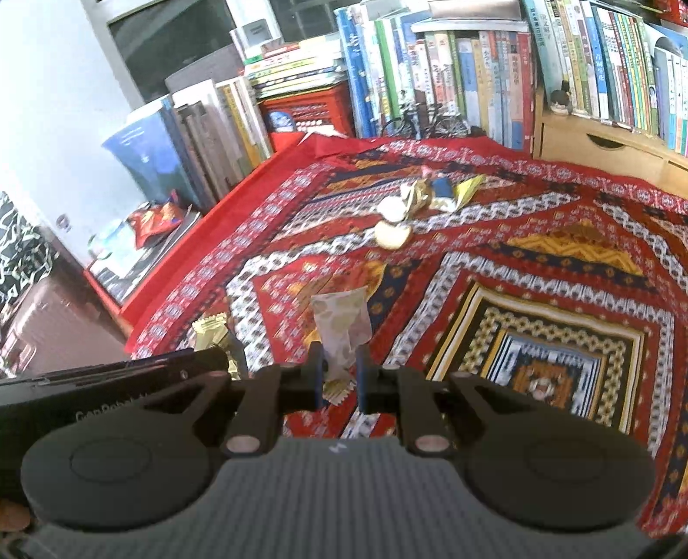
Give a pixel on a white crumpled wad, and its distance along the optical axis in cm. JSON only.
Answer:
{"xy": [391, 207], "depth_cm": 43.8}

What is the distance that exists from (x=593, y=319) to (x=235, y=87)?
749 millimetres

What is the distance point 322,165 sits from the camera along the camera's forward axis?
1.926 ft

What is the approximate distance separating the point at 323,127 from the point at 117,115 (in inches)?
18.66

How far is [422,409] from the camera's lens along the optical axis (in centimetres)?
7.1

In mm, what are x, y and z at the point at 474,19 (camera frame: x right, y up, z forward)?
(218, 427, 373)

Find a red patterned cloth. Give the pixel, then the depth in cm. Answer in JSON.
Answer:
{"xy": [537, 274], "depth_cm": 33.3}

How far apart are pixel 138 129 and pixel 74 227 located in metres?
0.269

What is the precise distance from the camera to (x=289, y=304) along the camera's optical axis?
0.404 m

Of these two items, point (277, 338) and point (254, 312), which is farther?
point (254, 312)

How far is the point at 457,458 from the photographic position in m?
0.053

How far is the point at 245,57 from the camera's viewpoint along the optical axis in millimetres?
725

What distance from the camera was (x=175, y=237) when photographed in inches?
19.84

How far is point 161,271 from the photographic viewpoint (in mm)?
464

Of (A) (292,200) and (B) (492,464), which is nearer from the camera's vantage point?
(B) (492,464)

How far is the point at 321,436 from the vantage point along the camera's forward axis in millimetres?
286

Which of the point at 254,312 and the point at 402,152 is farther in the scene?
the point at 402,152

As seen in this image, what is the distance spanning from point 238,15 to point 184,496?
105.5 cm

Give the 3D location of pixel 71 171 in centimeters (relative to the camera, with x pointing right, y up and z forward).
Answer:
(-57.4, 22.5, 47.0)
